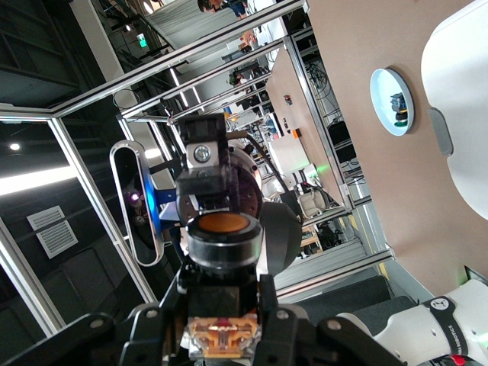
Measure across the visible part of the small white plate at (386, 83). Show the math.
Actual size ≈ 17.4 cm
Edge pixels: (381, 69), (403, 134)
Apparent size = √((403 − 381)² + (134 − 69)²) = 69 px
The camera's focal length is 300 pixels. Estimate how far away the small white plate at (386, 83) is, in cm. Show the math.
Distance = focal length × actual size ÷ apparent size = 300 × 17.4 ÷ 69 = 75.7 cm
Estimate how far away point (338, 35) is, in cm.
96.5
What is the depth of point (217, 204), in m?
0.19
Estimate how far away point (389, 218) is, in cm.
120.8
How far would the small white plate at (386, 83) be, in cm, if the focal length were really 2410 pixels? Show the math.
Distance = focal length × actual size ÷ apparent size = 2410 × 17.4 ÷ 69 = 607.7 cm
